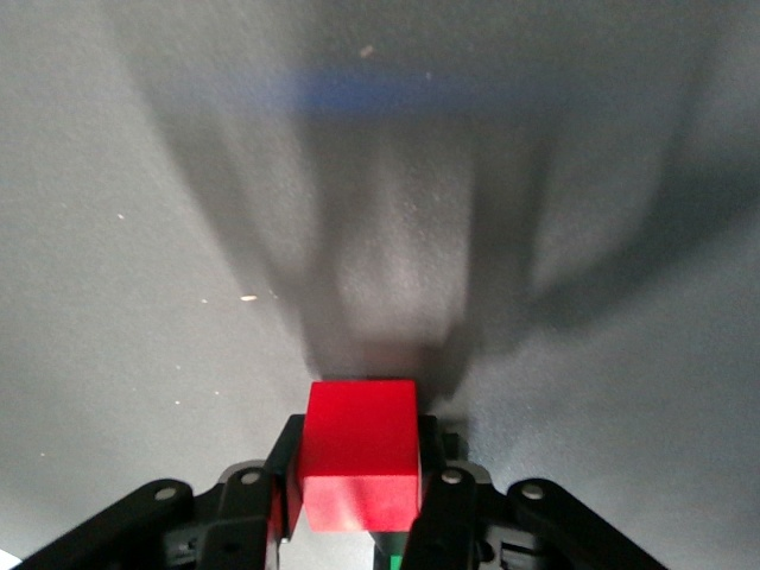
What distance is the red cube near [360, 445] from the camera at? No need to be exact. Roughly 0.13 m.
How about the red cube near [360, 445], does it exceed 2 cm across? Yes.
